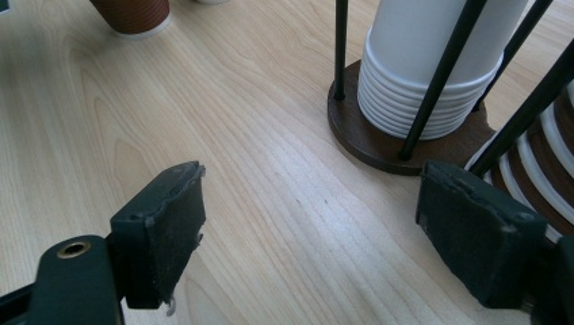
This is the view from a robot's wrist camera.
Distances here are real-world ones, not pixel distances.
The distance of point [432, 175] from point [517, 262] is about 0.030 m.
The Euclidean distance from point [412, 65] to point [153, 270] measures 0.146 m.
Between point [280, 214] and point [67, 30], the greater distance from the camera belongs to point [67, 30].
Comparing point [517, 262] and point [67, 95], the smaller distance from the camera belongs to point [517, 262].
Checking point [432, 175] against point [412, 65], the farther from the camera turns out to be point [412, 65].
